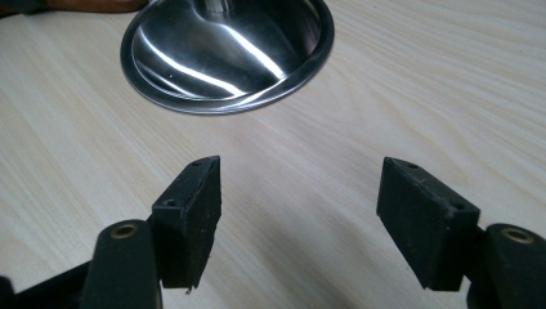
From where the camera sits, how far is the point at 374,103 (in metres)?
0.160

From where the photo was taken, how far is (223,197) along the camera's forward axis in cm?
13.8

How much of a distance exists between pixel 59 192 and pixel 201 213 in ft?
0.381

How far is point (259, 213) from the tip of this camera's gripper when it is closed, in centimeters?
3.3

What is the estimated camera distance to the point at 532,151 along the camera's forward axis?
0.139m

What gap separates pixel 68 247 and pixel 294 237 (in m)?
0.106

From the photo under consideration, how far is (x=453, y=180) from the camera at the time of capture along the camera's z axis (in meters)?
0.134

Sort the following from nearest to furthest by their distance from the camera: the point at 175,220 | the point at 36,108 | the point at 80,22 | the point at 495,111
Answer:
1. the point at 175,220
2. the point at 495,111
3. the point at 36,108
4. the point at 80,22

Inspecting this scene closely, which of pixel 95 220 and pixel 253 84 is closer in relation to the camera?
pixel 95 220

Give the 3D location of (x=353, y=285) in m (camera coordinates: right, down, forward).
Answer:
(0.033, 0.054, 0.115)

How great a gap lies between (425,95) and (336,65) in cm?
5.5

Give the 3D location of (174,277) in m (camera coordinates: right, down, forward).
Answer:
(-0.024, 0.030, 0.067)

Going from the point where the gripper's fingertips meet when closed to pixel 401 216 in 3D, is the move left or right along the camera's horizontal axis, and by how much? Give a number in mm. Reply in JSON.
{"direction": "right", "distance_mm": 29}

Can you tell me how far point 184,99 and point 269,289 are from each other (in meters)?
0.114

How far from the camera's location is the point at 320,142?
15.0cm

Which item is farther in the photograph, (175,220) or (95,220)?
(95,220)

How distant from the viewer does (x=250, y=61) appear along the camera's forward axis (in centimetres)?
17.5

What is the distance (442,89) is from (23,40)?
29.3 centimetres

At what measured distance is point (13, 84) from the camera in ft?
0.613

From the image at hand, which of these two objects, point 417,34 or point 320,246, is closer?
point 320,246

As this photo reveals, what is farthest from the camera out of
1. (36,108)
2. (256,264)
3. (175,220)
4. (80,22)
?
(80,22)

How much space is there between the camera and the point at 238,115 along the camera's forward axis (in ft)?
0.532

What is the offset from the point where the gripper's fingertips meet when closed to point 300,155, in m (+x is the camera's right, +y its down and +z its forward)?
(0.006, -0.006, 0.034)

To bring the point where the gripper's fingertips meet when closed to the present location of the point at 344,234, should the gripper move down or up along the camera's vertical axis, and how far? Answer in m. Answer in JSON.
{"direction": "down", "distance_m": 0.030}

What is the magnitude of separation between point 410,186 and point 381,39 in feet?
0.463

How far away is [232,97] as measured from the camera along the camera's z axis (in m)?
0.166

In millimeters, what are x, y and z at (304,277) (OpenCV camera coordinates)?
(14, 52, 118)
